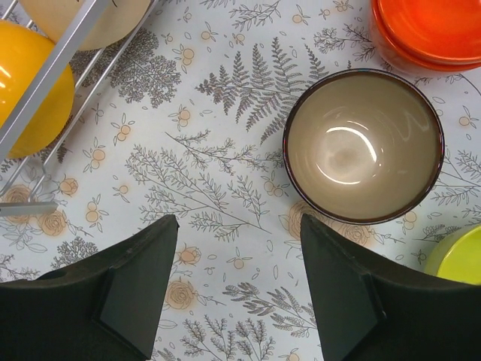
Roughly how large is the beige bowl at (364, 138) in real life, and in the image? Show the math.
Actual size ~ 11.1 cm
Edge pixels: (283, 146), (443, 146)
Size in pixels = 443 - 283 = 160 px
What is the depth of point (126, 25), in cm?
23.1
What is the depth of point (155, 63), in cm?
28.7
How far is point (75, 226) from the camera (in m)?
0.290
